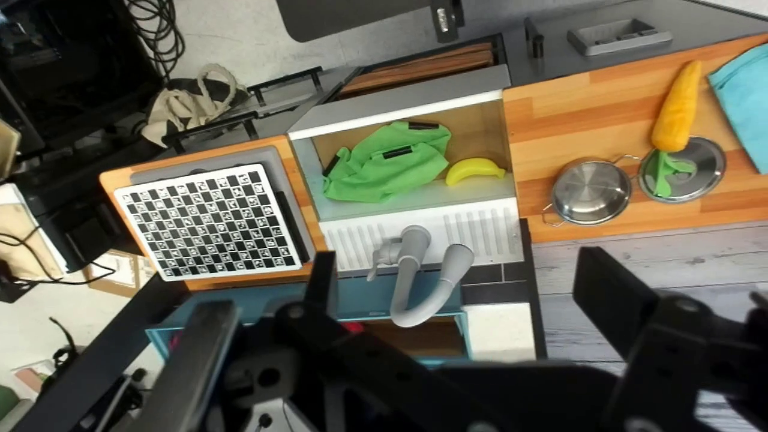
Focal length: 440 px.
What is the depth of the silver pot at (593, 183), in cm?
62.4
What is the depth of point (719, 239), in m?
0.608
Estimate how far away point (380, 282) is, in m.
0.740
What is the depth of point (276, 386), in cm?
11.5
